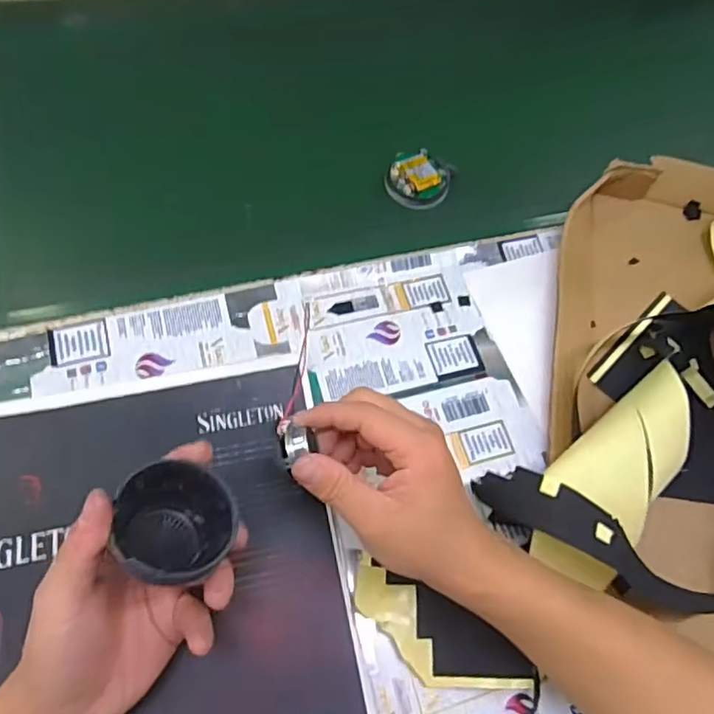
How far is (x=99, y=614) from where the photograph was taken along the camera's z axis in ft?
0.98

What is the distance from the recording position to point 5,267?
613 millimetres

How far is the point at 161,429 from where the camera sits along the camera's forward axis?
418mm

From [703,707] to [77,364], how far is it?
1.440 ft

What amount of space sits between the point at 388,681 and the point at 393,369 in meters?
0.21

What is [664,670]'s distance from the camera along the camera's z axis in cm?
32.7

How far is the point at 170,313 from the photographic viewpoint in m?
0.45

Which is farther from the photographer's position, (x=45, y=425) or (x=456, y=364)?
(x=456, y=364)

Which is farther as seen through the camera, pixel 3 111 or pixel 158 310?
pixel 3 111

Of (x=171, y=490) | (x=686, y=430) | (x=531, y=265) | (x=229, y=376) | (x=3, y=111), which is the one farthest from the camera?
(x=3, y=111)

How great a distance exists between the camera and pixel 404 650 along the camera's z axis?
1.230ft

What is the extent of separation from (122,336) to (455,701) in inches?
13.07

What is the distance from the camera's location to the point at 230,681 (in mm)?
363

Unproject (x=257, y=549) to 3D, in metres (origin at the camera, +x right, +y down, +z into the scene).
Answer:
(-0.065, 0.125, 0.394)

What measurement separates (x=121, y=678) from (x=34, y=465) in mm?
156

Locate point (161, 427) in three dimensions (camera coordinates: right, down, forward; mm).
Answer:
(-137, 49, 419)

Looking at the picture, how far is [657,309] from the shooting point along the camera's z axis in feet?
1.65

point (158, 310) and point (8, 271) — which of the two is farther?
point (8, 271)

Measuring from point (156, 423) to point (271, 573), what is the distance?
130 millimetres

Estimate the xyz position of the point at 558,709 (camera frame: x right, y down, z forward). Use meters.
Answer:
(0.123, 0.213, 0.372)

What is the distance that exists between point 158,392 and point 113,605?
0.16 metres

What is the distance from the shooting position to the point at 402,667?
0.38m

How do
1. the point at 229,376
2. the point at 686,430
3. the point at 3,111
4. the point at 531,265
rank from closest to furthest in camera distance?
the point at 686,430 → the point at 229,376 → the point at 531,265 → the point at 3,111
